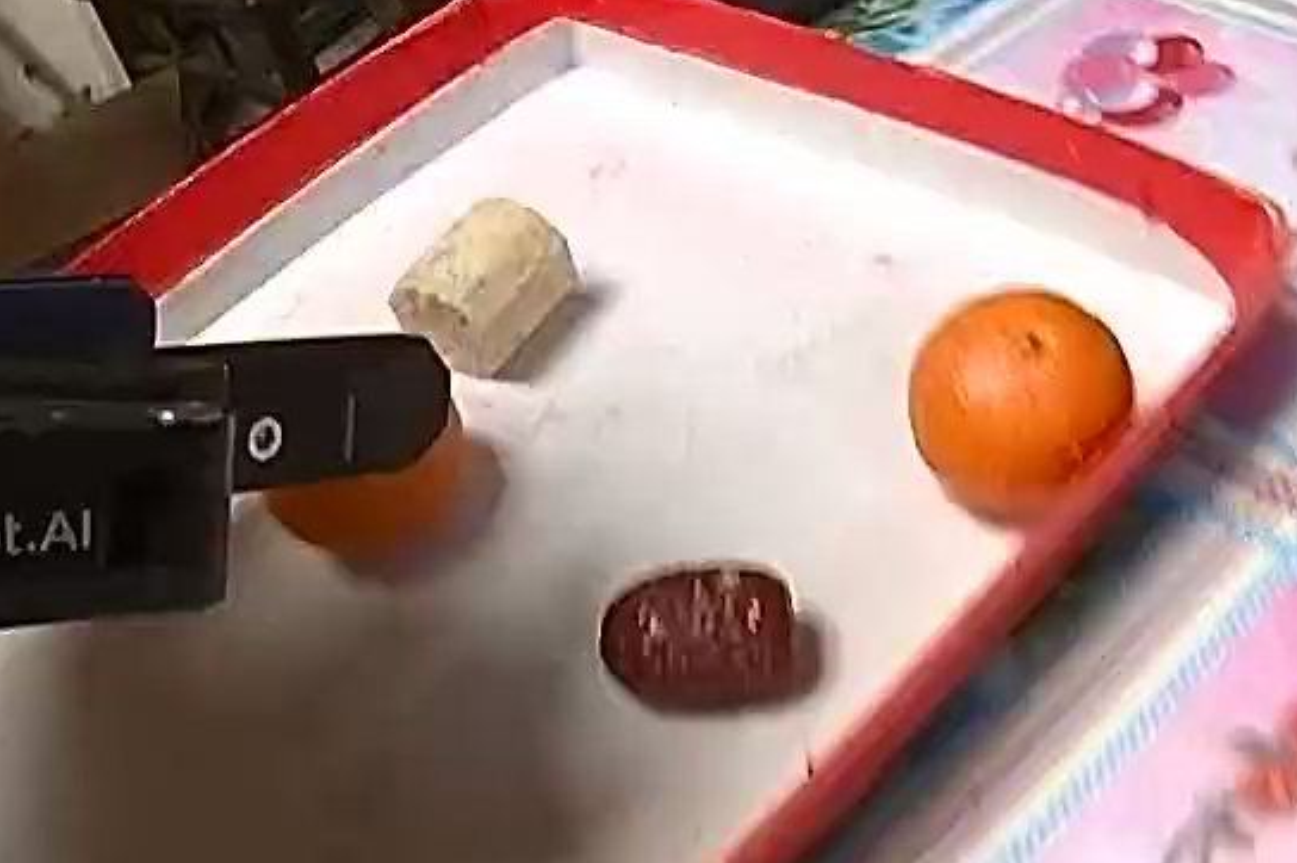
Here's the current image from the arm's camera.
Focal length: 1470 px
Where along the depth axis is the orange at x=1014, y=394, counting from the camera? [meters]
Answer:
0.219
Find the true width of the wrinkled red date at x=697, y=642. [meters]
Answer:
0.029
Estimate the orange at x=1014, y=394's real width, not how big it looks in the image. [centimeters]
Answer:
3.6
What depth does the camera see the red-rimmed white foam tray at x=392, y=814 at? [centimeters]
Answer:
22.3
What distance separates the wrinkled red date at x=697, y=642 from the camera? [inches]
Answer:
8.5
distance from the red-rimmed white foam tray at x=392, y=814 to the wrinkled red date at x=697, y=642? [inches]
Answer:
2.2
